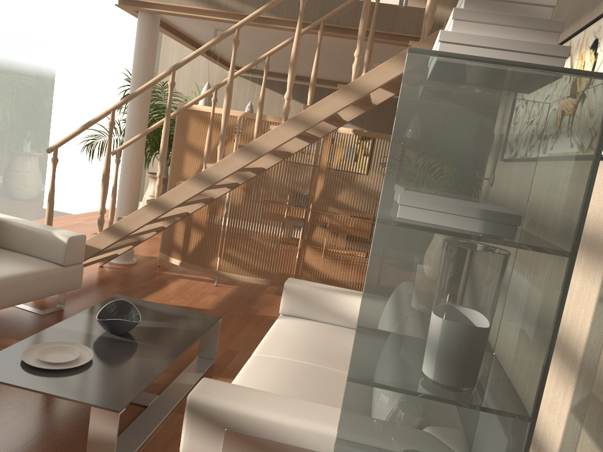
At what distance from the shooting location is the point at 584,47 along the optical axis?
1874mm

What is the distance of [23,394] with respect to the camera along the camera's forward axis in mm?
2555

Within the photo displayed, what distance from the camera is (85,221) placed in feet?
22.7

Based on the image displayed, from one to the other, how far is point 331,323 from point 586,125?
2.41 m

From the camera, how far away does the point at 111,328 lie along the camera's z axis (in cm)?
261

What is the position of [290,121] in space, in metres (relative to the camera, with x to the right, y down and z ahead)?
(-0.07, -0.71, 3.55)

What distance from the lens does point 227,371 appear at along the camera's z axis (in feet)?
10.4

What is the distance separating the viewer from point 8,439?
2.19 m

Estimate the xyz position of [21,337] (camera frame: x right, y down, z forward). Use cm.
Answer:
(-170, 68, 318)

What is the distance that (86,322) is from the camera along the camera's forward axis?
279 centimetres

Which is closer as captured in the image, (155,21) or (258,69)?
(155,21)

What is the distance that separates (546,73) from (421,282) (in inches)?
16.8

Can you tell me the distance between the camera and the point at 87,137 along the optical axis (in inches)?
273

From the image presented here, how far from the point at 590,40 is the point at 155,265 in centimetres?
443

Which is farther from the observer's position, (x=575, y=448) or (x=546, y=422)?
(x=546, y=422)

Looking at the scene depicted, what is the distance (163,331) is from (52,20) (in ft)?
16.2

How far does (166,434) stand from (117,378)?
1.29 feet

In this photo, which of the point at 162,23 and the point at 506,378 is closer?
the point at 506,378

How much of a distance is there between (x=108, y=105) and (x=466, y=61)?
754 centimetres

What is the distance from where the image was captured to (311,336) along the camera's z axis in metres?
2.86

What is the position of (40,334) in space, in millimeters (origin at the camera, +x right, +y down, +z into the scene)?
(-1276, 532, 2556)

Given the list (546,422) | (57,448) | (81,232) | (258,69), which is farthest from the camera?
(258,69)

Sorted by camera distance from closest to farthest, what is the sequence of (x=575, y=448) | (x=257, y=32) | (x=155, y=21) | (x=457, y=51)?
(x=457, y=51) < (x=575, y=448) < (x=155, y=21) < (x=257, y=32)
